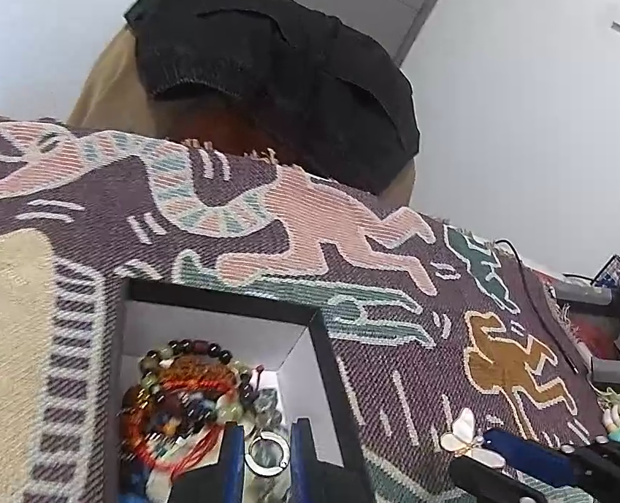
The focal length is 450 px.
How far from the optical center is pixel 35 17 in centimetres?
117.0

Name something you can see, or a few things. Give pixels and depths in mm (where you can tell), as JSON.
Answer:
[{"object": "silver ring", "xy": [268, 454]}, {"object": "butterfly brooch", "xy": [469, 438], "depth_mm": 219}, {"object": "black box", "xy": [337, 393], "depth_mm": 205}, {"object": "black garment", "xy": [275, 73], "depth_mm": 594}]

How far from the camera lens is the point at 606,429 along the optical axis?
41.0cm

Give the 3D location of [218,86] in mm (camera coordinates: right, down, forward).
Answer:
(-107, -206, 520)

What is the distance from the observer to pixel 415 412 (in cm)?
29.7

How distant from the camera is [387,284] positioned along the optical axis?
413mm

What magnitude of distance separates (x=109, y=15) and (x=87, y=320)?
4.781ft

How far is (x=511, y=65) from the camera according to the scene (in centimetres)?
121.8

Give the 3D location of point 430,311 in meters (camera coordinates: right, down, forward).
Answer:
(0.113, 0.054, 0.408)

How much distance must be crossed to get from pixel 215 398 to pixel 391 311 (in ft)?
0.710

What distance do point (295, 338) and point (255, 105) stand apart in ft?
1.404

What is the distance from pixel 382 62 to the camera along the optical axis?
68.2 centimetres

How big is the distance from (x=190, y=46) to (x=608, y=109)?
3.269 ft

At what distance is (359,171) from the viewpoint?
2.129ft

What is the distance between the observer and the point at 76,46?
1.302 metres

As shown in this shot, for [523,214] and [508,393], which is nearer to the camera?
[508,393]

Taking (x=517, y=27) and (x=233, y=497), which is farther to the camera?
(x=517, y=27)

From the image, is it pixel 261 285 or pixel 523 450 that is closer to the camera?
pixel 523 450
